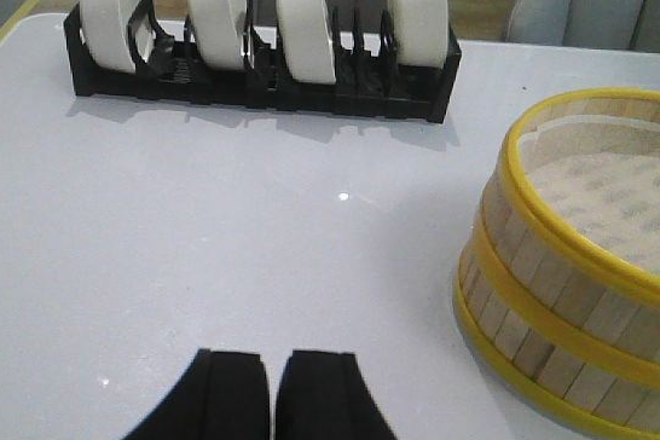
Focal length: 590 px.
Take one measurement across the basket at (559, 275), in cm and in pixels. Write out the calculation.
True size ≈ 19.9 cm
Edges: (557, 97), (557, 416)
Apparent size = 416 - 97 = 319 px
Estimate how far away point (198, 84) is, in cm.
64.1
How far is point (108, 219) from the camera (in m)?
0.507
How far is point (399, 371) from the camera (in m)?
0.407
